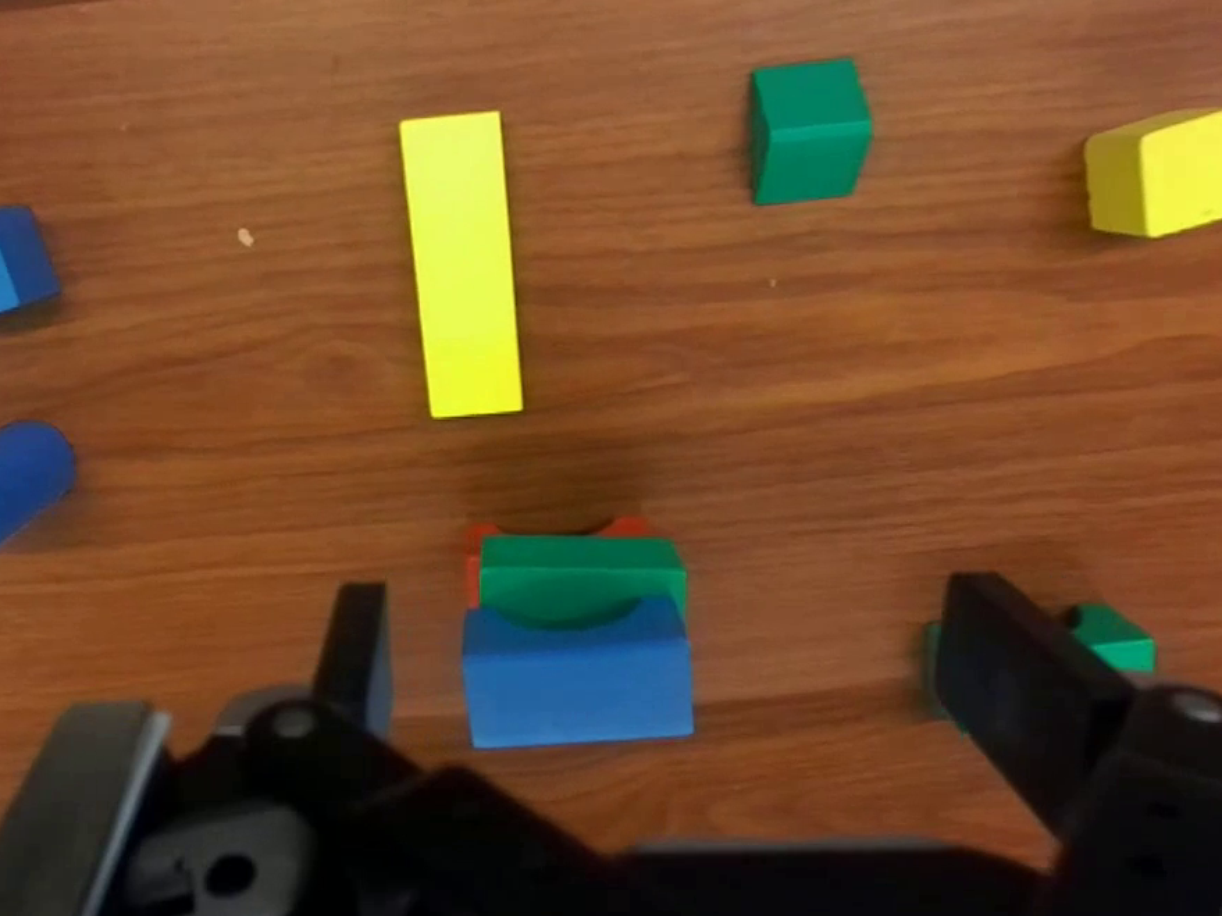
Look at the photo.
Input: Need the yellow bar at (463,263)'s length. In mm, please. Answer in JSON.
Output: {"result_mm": 90}
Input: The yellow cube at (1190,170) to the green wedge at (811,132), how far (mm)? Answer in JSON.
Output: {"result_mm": 101}
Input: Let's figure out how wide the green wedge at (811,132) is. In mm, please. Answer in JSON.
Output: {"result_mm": 33}
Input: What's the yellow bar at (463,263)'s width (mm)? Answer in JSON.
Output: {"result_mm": 30}
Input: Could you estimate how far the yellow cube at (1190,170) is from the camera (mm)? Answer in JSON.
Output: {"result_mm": 278}
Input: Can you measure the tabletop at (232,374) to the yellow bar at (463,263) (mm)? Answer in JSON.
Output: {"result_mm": 90}
